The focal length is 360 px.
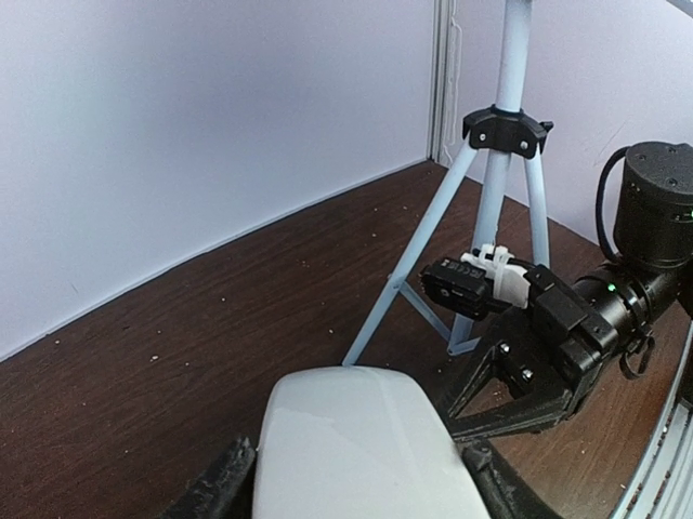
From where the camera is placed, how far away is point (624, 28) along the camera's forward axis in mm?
421

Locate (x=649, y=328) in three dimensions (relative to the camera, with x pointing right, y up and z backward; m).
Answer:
(0.182, -0.036, -0.174)

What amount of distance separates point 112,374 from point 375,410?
48.4 centimetres

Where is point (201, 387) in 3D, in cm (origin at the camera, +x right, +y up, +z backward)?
(-19.2, -14.7, -41.4)

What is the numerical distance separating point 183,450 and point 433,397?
0.296 metres

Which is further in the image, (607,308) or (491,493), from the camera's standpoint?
(607,308)

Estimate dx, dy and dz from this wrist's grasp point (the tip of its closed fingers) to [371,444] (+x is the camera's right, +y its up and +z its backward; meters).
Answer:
(0.003, 0.008, 0.006)

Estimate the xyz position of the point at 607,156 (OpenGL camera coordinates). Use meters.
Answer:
(0.494, 0.224, -0.573)

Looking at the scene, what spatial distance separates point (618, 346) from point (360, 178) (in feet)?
2.274

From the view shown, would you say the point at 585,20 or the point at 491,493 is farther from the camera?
the point at 585,20

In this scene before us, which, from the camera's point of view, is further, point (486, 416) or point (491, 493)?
point (486, 416)

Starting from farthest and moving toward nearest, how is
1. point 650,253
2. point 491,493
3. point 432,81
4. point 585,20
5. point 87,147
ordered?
point 432,81
point 585,20
point 87,147
point 650,253
point 491,493

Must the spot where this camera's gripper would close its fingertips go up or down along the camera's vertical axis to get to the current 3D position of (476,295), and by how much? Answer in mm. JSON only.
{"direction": "up", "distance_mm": 36}

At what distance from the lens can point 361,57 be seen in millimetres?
648

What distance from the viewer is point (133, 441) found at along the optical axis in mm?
349

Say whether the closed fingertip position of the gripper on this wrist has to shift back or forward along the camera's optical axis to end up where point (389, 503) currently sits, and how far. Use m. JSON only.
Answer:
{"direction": "back", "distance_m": 0.026}

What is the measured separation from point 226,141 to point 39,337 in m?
0.485

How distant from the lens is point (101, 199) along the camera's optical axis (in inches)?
18.63

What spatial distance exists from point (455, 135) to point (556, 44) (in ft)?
1.171

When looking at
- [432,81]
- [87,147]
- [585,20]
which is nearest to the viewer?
[87,147]

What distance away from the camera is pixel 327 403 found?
0.344 feet

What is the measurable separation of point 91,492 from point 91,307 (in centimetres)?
33.5

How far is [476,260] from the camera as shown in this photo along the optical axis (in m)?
0.242

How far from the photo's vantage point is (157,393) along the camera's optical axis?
15.92 inches

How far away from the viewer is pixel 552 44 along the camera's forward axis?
549 mm

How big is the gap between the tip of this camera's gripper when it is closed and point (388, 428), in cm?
1.2

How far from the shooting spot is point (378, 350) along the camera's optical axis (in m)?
0.456
